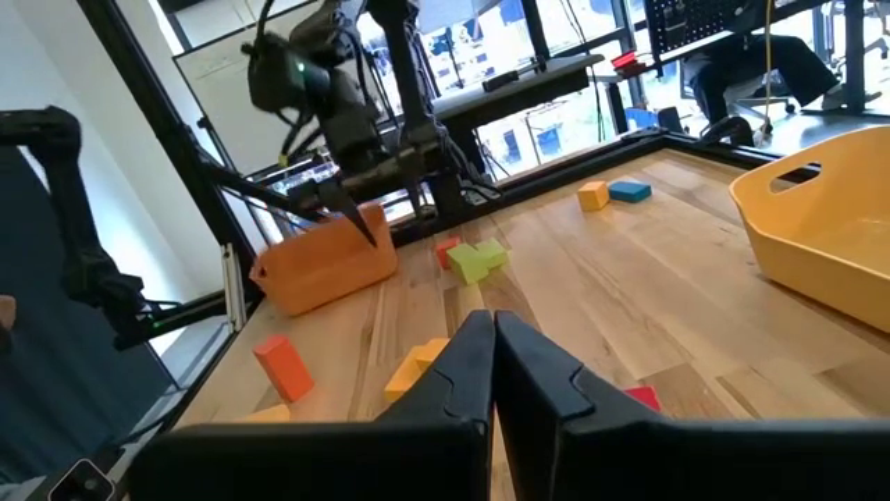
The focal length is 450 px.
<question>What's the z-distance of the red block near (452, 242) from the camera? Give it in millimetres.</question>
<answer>635 millimetres</answer>
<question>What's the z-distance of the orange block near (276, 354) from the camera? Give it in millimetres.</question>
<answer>433 millimetres</answer>
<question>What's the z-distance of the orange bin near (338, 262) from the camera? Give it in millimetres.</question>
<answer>691 millimetres</answer>
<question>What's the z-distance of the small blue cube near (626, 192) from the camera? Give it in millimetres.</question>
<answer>601 millimetres</answer>
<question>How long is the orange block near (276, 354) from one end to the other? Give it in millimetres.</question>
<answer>64 millimetres</answer>
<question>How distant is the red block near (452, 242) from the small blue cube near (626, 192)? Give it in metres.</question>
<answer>0.243 metres</answer>
